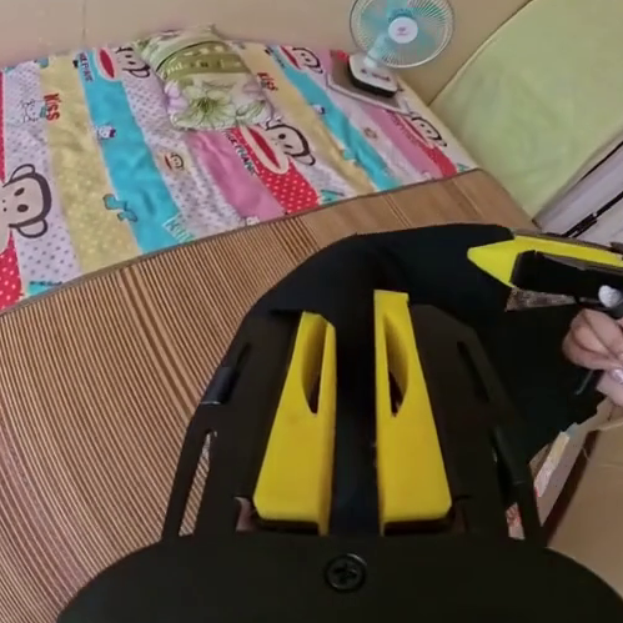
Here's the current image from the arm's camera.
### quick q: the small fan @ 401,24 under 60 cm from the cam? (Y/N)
N

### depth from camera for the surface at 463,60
162.1 cm

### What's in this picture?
A wrist-view shot of a black gripper with yellow fingers over a bed with a brown ribbed mat, a colorful cartoon monkey blanket, a floral pillow and a small fan.

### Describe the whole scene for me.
A black gripper with two yellow fingers is in the foreground, above some black fabric and a brown slatted mat. Behind it is a colorful striped cloth with cartoon monkeys, with a floral pillow and a small fan on it. On the right, a hand is holding another black and yellow device.

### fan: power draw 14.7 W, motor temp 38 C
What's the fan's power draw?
The fan draws 14.7 W.

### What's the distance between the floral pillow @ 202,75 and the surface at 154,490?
95.9 cm

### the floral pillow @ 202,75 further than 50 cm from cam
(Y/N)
Y

